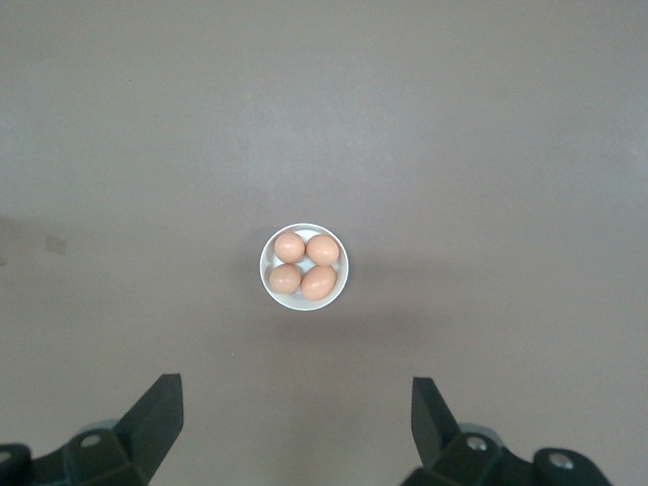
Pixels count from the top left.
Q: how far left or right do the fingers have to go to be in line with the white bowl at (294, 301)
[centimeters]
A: 3 centimetres left
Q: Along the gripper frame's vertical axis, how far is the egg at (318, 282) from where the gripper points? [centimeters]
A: 3 centimetres down
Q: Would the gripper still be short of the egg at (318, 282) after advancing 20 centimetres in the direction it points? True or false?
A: True
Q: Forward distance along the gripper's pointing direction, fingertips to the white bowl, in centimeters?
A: 37 centimetres
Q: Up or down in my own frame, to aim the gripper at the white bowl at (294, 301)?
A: Down
